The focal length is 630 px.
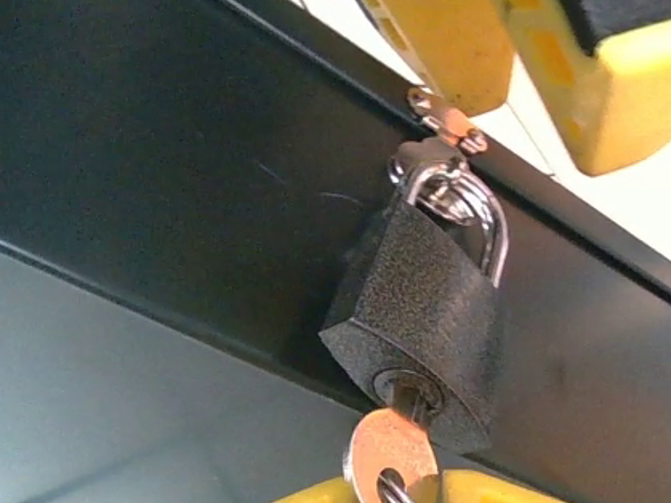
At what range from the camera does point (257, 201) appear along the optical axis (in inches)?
4.29

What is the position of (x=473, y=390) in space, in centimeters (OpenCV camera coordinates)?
(2.1, 2.2, 9.6)

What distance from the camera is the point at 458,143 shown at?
0.480 ft

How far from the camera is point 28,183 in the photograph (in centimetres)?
9.1

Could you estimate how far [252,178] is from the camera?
11.1cm

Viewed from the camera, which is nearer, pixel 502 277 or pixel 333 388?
pixel 333 388

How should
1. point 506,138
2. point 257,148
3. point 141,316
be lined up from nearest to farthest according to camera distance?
1. point 141,316
2. point 257,148
3. point 506,138

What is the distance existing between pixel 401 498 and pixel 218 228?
0.164 ft

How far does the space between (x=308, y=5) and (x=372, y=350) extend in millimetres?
460

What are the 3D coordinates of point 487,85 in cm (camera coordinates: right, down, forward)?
(4.0, -4.3, 16.4)

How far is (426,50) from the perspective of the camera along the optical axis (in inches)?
6.20

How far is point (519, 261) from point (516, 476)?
0.050m

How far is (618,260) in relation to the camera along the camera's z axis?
16.1 centimetres

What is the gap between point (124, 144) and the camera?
0.334 feet

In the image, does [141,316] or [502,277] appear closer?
[141,316]

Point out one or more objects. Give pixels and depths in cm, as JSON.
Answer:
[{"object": "key", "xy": [391, 455], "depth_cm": 8.7}, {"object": "dark box", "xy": [119, 122], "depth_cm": 10.3}]

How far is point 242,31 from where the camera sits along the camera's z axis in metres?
0.129
